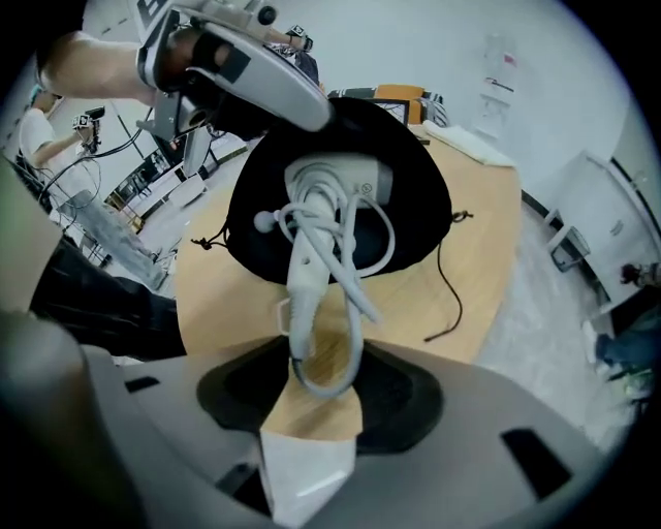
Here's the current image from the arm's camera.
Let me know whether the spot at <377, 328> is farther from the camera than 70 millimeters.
yes
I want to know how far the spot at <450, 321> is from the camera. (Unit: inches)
3.9
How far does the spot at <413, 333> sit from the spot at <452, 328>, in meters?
0.034
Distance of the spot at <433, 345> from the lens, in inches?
3.7
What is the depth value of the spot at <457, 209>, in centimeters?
16.3
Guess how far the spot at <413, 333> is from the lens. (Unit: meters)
0.101
